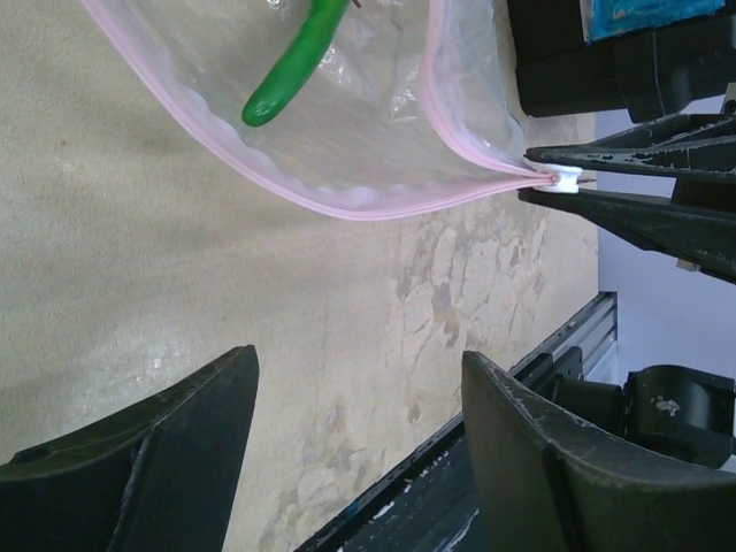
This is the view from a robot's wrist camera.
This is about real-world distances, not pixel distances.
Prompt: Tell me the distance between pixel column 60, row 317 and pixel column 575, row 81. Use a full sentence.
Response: The direct distance between pixel column 60, row 317 and pixel column 575, row 81 works out to 38.1 cm.

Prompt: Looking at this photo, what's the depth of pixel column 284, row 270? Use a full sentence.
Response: Measured from the camera, pixel column 284, row 270 is 22.3 cm away.

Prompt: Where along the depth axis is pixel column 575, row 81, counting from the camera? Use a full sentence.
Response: Along the camera's viewing axis, pixel column 575, row 81 is 38.2 cm out.

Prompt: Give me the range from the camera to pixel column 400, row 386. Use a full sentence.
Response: Pixel column 400, row 386 lies at roughly 29.7 cm from the camera.

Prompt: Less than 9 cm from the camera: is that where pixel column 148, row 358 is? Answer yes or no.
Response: No.

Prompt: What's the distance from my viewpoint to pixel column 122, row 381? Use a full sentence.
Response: Relative to the camera, pixel column 122, row 381 sits at a depth of 16.8 cm.

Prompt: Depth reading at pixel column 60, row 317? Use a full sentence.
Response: Seen from the camera, pixel column 60, row 317 lies at a depth of 15.3 cm.

